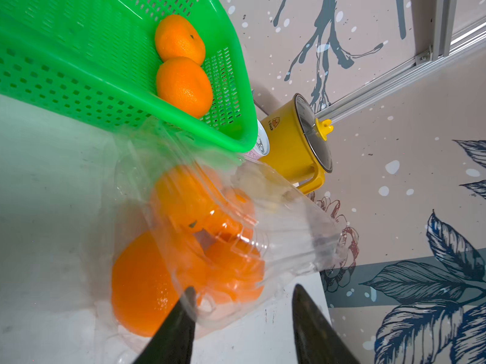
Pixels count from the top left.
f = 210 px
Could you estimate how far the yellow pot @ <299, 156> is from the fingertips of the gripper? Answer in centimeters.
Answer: 32 centimeters
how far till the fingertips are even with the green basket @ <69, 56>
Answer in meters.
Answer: 0.07 meters
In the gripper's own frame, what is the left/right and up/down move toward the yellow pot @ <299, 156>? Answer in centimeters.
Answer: 11 centimeters right and 5 centimeters down
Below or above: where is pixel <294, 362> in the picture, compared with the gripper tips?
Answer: Below
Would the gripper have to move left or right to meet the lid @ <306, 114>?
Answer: Right
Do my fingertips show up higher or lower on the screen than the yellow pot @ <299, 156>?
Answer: Lower
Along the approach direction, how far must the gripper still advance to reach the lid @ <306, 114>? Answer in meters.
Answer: 0.36 meters
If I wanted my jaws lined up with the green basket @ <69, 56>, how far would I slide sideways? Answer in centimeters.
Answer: 10 centimeters left
